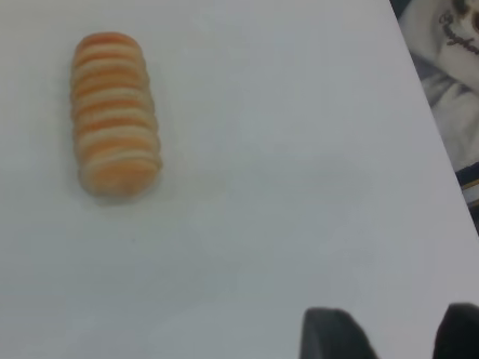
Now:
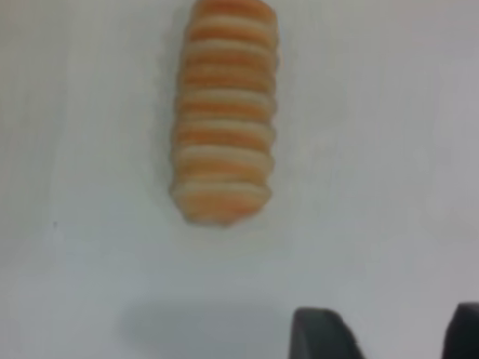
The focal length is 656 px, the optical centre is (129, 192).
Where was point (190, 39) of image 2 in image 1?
[76, 67]
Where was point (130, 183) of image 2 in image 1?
[47, 184]
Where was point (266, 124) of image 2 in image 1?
[147, 112]
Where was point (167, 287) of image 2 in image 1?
[92, 257]
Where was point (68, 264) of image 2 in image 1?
[2, 253]
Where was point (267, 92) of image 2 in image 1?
[142, 90]
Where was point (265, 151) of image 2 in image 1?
[150, 130]
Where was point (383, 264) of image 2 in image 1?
[271, 210]
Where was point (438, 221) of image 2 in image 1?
[308, 172]
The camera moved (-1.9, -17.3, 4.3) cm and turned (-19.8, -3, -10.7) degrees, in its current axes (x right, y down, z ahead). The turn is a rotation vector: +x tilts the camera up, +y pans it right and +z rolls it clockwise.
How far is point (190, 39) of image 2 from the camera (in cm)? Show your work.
Same point in image 1: (76, 67)
Lens distortion: small
Without the rotation = (76, 67) rotated by (19.8, 3, 10.7) degrees = (156, -200)
Shift in y = -200 - 39 = -239 px
Pixels from centre = -200 - 192 = -392 px
Depth = (focal length × move down - pixels from centre × move ahead) / shift = (656 × (-17.3) - (-392) × 4.3) / (-239) = (-11348.8 - (-1685.6)) / (-239) = -9663.2 / (-239) = 40.4 cm
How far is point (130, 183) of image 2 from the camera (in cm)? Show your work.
Same point in image 1: (47, 184)
Lens distortion: small
Without the rotation = (47, 184) rotated by (19.8, 3, 10.7) degrees = (103, -65)
Shift in y = -65 - 183 = -248 px
Pixels from centre = -65 - 192 = -257 px
Depth = (focal length × move down - pixels from centre × move ahead) / shift = (656 × (-17.3) - (-257) × 4.3) / (-248) = (-11348.8 - (-1105.1)) / (-248) = -10243.7 / (-248) = 41.3 cm
